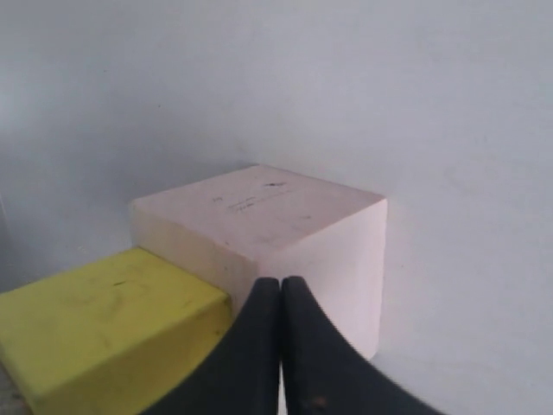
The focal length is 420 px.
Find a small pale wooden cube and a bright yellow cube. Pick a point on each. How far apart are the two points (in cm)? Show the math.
Small pale wooden cube: at (238, 226), depth ≈ 15.5 cm
Bright yellow cube: at (102, 336), depth ≈ 12.4 cm
Offset across the image ≈ 4.7 cm
Depth offset = 15.5 - 12.4 = 3.1 cm
Distance = sqrt(offset across the image^2 + depth offset^2) = sqrt(4.7^2 + 3.1^2) = 5.6 cm
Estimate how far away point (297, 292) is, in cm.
10.5
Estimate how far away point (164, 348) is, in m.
0.127
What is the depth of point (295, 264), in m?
0.146
